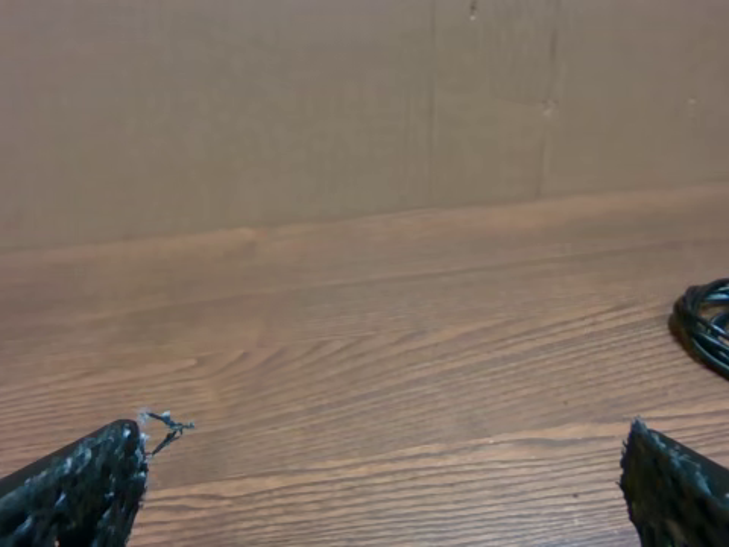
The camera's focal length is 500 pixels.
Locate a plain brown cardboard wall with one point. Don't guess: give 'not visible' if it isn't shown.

(207,122)

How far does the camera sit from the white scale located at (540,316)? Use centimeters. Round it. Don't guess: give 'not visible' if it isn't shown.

not visible

